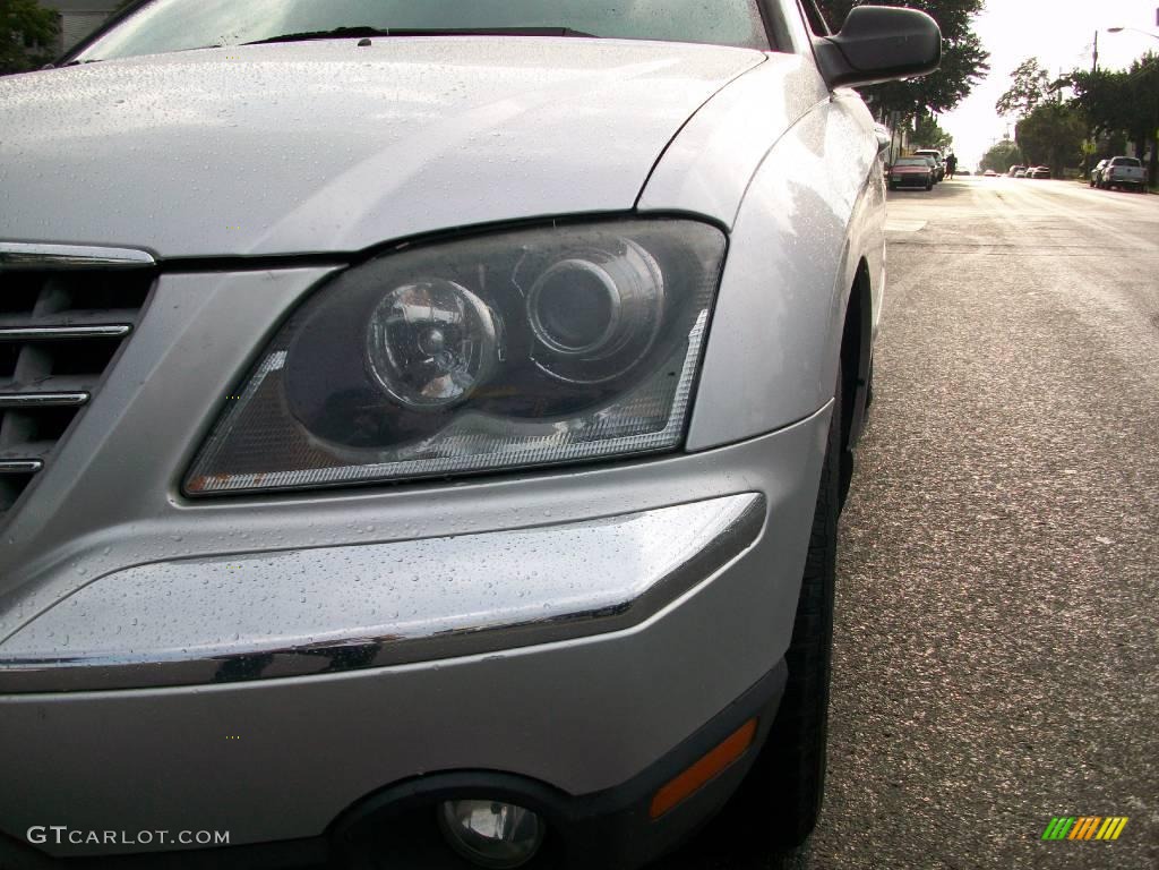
Q: what depth is the black tire located at (805, 697) at
Round it.
A: 1.8 m.
Q: What depth would a depth sensor at the camera report for the amber side marker light located at (704, 769)? Round it.
A: 1.6 m.
Q: Estimate depth: the clear headlight cover. Round it.
A: 1.6 m.
Q: Camera distance of the front fender? Round it.
A: 1.7 m.
